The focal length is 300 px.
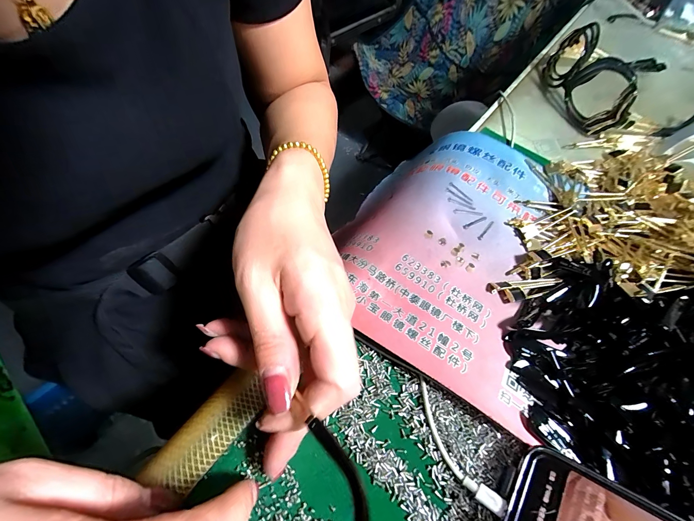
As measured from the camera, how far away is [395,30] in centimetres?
104.4

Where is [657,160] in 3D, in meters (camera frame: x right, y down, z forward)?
(0.301, -0.097, 0.289)

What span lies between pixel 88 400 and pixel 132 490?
0.943ft

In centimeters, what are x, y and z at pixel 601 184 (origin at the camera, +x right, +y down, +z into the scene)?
(24.6, -7.4, 28.9)

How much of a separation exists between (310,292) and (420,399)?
0.366ft

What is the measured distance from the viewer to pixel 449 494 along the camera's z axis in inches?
6.65

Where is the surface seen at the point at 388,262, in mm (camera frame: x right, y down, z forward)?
(32, 1, 233)

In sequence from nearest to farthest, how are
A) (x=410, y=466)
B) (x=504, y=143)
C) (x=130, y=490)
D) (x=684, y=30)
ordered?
(x=130, y=490)
(x=410, y=466)
(x=504, y=143)
(x=684, y=30)

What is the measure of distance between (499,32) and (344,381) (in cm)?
130.1

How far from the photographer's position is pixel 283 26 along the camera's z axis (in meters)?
0.24

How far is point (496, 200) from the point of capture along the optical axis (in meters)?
0.27

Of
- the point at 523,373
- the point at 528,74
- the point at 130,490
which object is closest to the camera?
the point at 130,490

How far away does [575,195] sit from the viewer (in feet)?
0.88

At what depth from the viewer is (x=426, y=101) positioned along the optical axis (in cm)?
102.8

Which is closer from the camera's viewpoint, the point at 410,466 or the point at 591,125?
the point at 410,466

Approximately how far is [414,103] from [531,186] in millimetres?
864

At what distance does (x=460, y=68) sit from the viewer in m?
1.07

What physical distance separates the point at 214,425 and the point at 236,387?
2.3 centimetres

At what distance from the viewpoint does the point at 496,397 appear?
186 mm

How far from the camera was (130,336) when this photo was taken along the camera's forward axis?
0.915 feet

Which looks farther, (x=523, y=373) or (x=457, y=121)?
(x=457, y=121)

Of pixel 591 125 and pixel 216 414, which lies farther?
pixel 591 125

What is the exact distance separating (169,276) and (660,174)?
0.47 metres
